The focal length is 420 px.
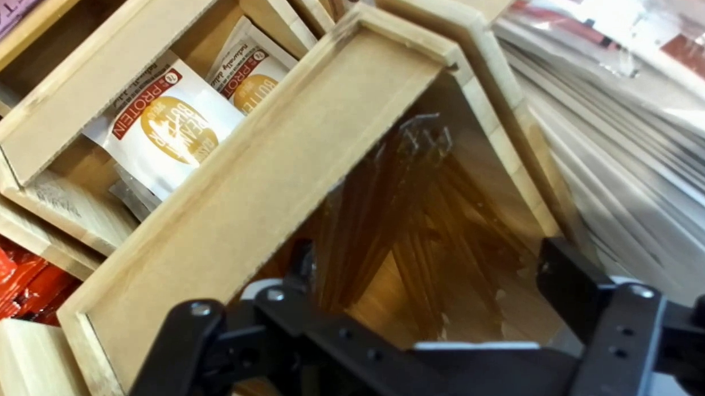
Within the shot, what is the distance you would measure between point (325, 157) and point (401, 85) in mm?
36

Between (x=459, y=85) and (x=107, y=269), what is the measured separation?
0.141 meters

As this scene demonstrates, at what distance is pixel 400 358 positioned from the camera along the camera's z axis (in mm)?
83

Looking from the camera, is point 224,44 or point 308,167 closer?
point 308,167

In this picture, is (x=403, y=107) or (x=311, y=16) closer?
(x=403, y=107)

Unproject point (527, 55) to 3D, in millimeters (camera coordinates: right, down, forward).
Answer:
(70, -57, 167)

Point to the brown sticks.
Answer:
(365,225)

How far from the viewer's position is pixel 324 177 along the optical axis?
0.140 m

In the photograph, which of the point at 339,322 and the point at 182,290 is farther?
the point at 182,290

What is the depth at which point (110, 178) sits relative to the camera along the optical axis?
0.871 ft

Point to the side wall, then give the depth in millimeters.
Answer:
(507,155), 167 millimeters

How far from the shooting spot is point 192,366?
8.7 centimetres

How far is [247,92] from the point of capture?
0.255 meters

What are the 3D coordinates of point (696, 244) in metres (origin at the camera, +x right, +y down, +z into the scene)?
(0.135, 0.018, 0.164)

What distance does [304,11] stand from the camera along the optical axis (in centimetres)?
22.8

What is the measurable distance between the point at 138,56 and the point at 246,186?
0.365ft

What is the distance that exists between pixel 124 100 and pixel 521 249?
231mm

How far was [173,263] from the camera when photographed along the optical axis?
14.4cm

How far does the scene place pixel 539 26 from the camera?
0.155 m
